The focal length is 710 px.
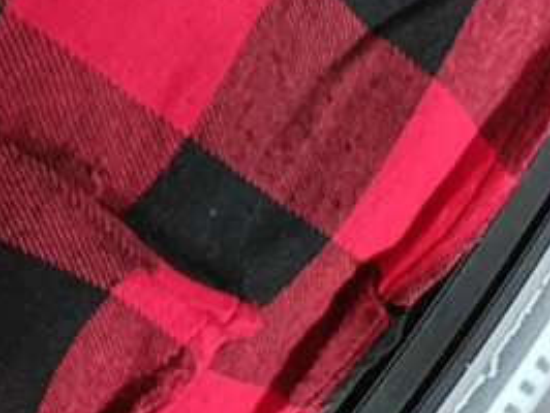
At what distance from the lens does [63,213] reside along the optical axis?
0.12 m

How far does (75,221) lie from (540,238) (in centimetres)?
16.1

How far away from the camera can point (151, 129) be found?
0.12 metres

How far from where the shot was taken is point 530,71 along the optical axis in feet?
0.51

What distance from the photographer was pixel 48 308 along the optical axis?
12.0 cm

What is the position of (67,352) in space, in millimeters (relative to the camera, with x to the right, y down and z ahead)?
(-38, 27, 125)

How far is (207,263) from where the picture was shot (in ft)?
0.45

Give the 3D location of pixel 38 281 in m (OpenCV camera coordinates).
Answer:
(-0.040, 0.013, 0.117)

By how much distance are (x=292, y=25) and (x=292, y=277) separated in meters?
0.05

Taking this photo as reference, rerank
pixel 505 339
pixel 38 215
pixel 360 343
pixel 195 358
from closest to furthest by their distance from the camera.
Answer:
pixel 38 215 → pixel 195 358 → pixel 360 343 → pixel 505 339

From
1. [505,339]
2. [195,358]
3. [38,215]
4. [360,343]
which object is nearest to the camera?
[38,215]

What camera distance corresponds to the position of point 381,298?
0.16 meters

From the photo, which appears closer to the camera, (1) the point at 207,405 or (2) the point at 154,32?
(2) the point at 154,32

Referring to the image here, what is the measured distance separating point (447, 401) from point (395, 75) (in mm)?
128

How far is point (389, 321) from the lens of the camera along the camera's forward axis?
0.528 feet

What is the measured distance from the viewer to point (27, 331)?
0.12 metres

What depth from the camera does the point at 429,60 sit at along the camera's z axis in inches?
5.66

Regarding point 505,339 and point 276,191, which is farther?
point 505,339

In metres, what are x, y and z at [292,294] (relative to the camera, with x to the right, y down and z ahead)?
(0.004, 0.019, 0.150)

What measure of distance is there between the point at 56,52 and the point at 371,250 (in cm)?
8.1

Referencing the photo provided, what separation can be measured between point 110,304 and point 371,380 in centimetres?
9.5

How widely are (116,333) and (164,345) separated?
1.0 cm
